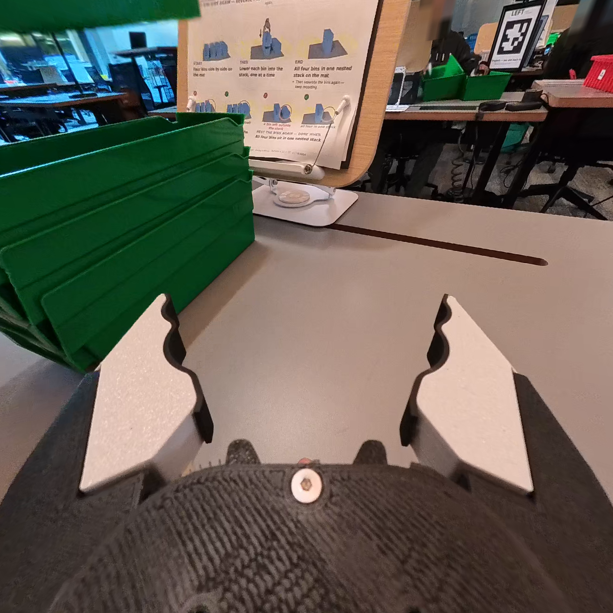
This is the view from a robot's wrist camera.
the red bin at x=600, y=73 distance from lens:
111.8 centimetres
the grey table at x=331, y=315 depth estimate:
28.9 centimetres
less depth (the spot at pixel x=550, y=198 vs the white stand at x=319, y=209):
the white stand at x=319, y=209
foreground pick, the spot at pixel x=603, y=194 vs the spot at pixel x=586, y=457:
the spot at pixel x=586, y=457
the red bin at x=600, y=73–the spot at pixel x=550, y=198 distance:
85.0 centimetres
